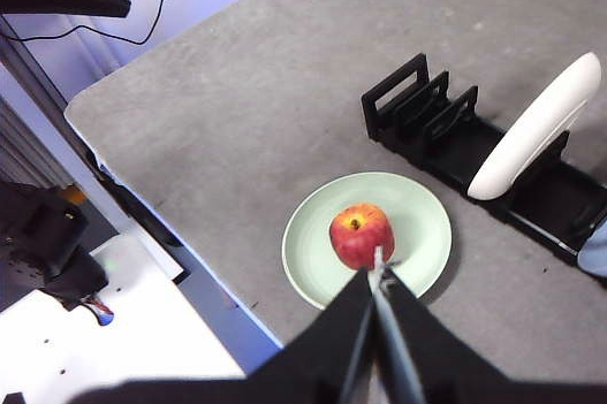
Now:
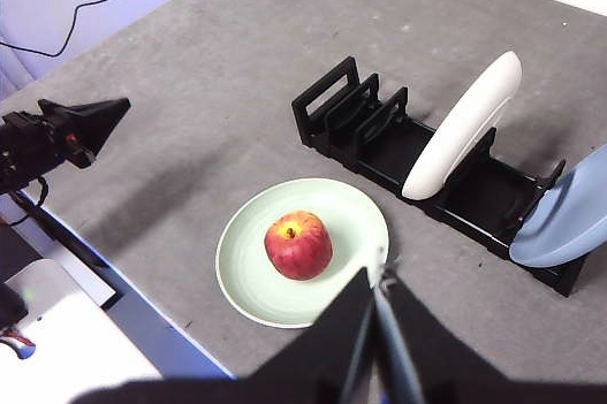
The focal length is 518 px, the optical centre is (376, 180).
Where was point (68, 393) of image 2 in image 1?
[141, 360]
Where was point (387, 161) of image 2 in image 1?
[453, 160]
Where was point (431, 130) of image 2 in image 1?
[500, 131]
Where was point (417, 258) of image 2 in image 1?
[479, 258]
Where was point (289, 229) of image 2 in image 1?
[354, 221]
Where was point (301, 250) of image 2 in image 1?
[364, 242]
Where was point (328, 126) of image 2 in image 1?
[396, 121]
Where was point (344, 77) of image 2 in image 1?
[414, 74]
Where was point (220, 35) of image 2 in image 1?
[295, 29]
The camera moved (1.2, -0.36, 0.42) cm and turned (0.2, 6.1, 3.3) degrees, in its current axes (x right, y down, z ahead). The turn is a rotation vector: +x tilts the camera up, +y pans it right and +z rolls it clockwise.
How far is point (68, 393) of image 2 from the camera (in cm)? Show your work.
Match in image 1: (141, 360)
Lens distortion: small
Corrected for the turn = (141, 360) rotated by (-0.2, -6.1, -3.3) degrees = (82, 388)
Shift in x = 82 − 68 = 14 px
Pixels from centre = 82 − 376 = -294 px
Depth = (focal length × move right − pixels from centre × move ahead) ÷ shift = (518 × 1.2 − (-294) × 0.42) ÷ 14 = (621.6 − (-123.48)) ÷ 14 = 745.08 ÷ 14 = 53.2 cm
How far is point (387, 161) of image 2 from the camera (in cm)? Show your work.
Match in image 1: (453, 160)
Lens distortion: small
Corrected for the turn = (453, 160) rotated by (-0.2, -6.1, -3.3) degrees = (396, 159)
Shift in x = 396 − 387 = 9 px, too small to triangulate
Depth ≈ 68.2 cm
